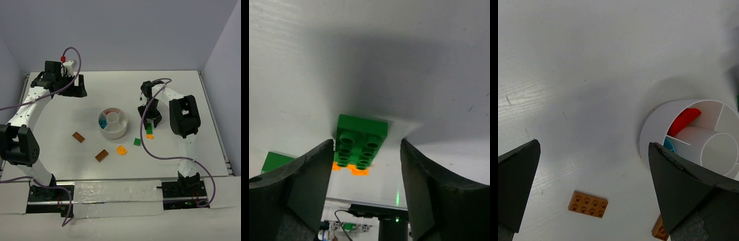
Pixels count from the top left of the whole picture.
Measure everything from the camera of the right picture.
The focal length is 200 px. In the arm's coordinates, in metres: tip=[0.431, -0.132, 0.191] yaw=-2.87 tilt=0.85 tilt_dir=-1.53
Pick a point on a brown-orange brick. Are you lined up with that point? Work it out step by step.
Brown-orange brick: pixel (587, 204)
Where the gripper would land if lowered vertically: (571, 126)
Error right in the picture: about 0.026 m
Error up in the picture: about -0.133 m
Picture right, in the arm's axes = (cos(yaw), sin(yaw)) = (cos(-2.87), sin(-2.87)) = (-0.963, -0.268)
Picture up, in the arm's axes = (-sin(yaw), cos(yaw)) = (0.268, -0.963)
Move = error right * picture right + error up * picture up = 0.026 * (-0.963, -0.268) + (-0.133) * (0.268, -0.963) = (-0.061, 0.121) m
Goal = tip + move = (0.431, -0.132) + (-0.061, 0.121) = (0.370, -0.011) m
Distance to move = sqrt((-0.061)^2 + 0.121^2) = 0.136 m
Lined up (within 0.02 m)? 0.136 >= 0.02, so no
